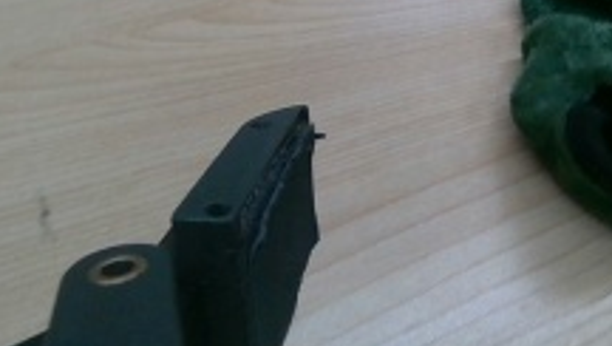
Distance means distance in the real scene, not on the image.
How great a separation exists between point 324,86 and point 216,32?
0.155ft

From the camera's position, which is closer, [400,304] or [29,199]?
[400,304]

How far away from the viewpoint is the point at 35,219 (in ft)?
0.644

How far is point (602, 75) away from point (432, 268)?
0.274 ft

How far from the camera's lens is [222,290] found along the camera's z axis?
0.243 feet

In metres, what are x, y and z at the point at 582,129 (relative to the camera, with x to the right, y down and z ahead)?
(0.084, -0.013, 0.177)

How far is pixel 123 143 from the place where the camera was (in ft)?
0.686

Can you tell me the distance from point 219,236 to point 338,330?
112mm

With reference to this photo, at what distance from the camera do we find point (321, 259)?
187 millimetres

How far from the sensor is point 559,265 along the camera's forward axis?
0.184 metres

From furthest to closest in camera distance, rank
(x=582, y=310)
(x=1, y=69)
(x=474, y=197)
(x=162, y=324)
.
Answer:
(x=1, y=69) → (x=474, y=197) → (x=582, y=310) → (x=162, y=324)

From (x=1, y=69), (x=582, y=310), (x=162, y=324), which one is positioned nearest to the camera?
(x=162, y=324)

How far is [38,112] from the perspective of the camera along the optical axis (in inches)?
8.51

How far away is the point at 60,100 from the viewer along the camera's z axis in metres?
0.218

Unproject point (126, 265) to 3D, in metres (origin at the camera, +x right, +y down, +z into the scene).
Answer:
(-0.019, 0.010, 0.073)

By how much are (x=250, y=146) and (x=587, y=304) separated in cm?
13.6

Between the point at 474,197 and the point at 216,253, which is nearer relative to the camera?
the point at 216,253

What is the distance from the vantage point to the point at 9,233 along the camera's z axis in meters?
0.194

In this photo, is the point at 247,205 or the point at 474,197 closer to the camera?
the point at 247,205

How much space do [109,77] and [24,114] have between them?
0.093ft

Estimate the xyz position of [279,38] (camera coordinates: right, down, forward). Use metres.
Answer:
(-0.010, -0.051, 0.232)

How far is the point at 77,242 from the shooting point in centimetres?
19.2

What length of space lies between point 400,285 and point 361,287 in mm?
12
